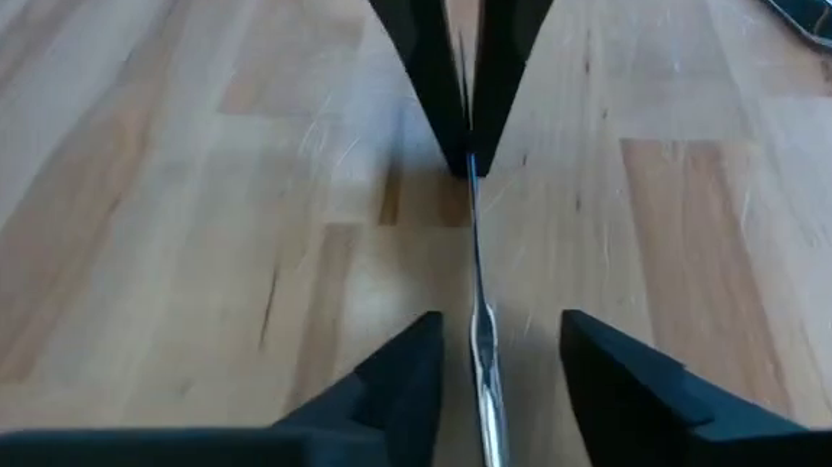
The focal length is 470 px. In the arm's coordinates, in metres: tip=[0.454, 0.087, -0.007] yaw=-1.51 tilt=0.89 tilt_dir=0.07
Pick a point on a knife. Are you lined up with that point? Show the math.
Knife: pixel (821, 22)
Spot straight below the gripper: (507, 341)
Error right in the image ≈ 0.122 m
Error up in the image ≈ 0.121 m
Image right, in the arm's axes = (cos(yaw), sin(yaw)) = (cos(-1.51), sin(-1.51)) = (0.061, -0.998)
Image up, in the arm's axes = (-sin(yaw), cos(yaw)) = (0.998, 0.061)
Move = error right * image right + error up * image up = 0.122 * (0.061, -0.998) + 0.121 * (0.998, 0.061) = (0.128, -0.114) m
Goal = tip + move = (0.454, 0.087) + (0.128, -0.114) = (0.582, -0.027) m
Length of the move = sqrt(0.128^2 + (-0.114)^2) = 0.171 m
Lined up (within 0.02 m)? 0.171 >= 0.02, so no
